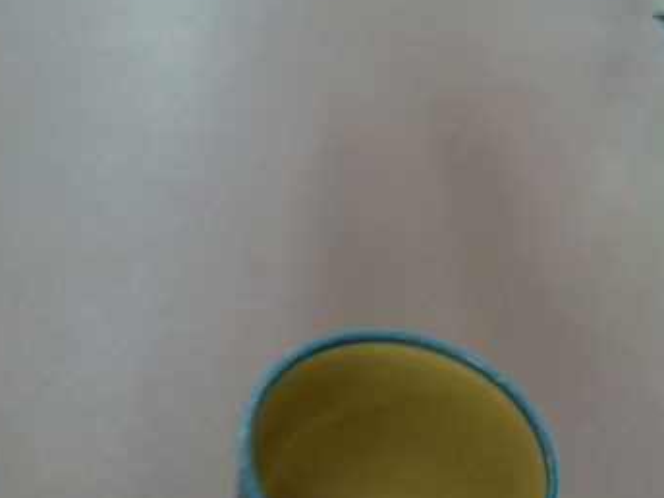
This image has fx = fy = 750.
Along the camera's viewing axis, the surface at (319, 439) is 0.236 metres out.
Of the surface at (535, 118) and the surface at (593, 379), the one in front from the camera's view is the surface at (593, 379).
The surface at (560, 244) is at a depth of 0.446 metres.
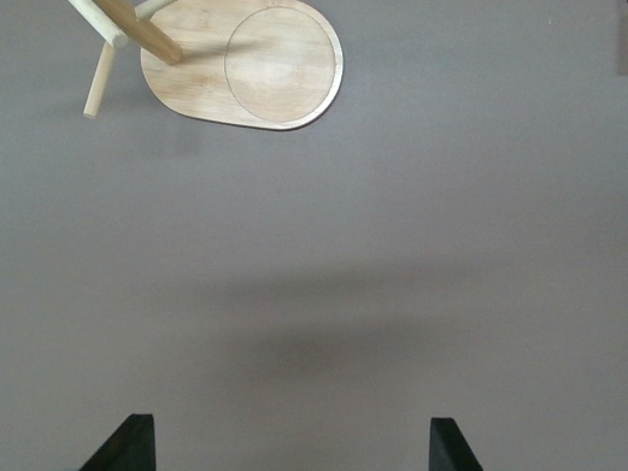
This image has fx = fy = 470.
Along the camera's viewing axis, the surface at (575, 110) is 0.510 metres out.
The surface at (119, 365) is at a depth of 0.567 metres.
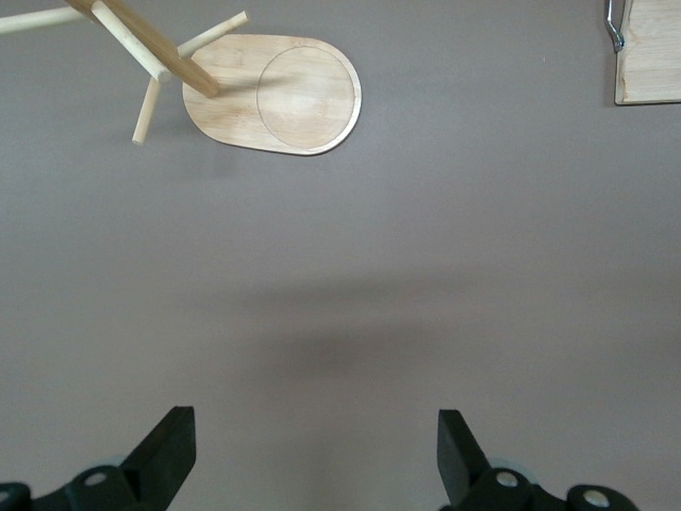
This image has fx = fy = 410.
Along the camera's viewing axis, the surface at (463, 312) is 0.549 metres out.
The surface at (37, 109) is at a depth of 0.515 metres.
